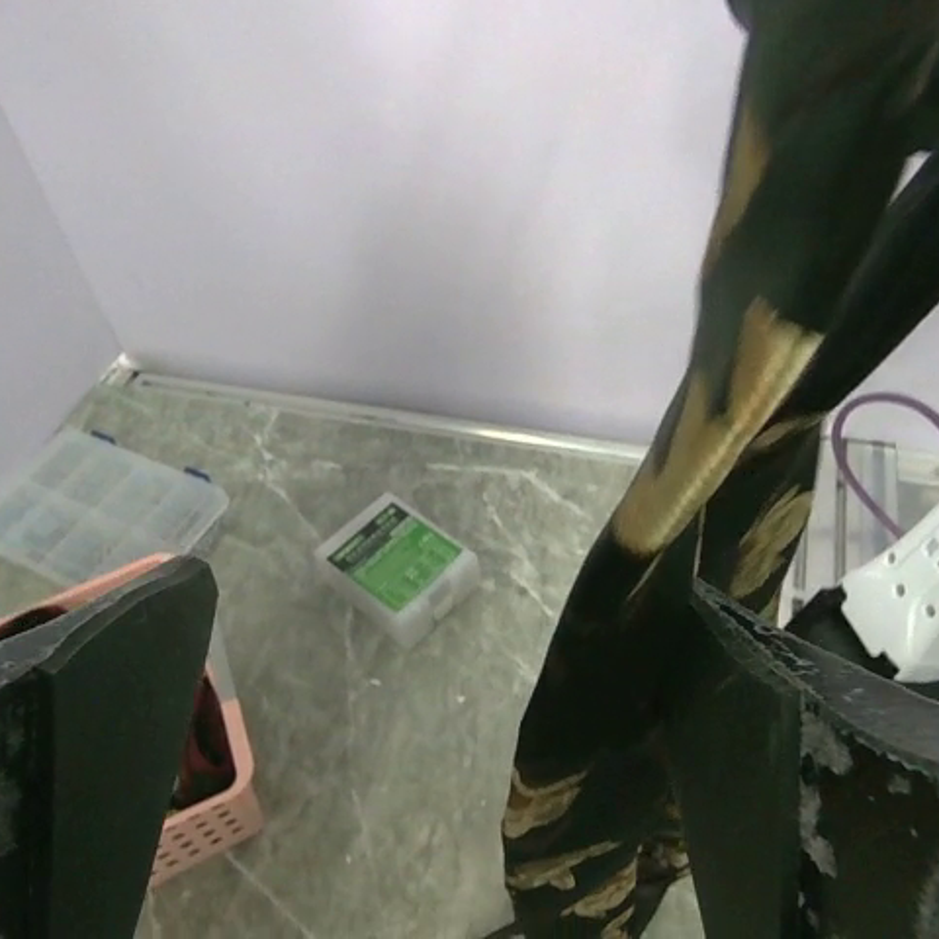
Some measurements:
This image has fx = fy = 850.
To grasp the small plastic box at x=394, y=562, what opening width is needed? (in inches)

4.3

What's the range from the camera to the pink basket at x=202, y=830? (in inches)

20.8

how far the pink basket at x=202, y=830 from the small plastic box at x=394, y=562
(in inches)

9.1

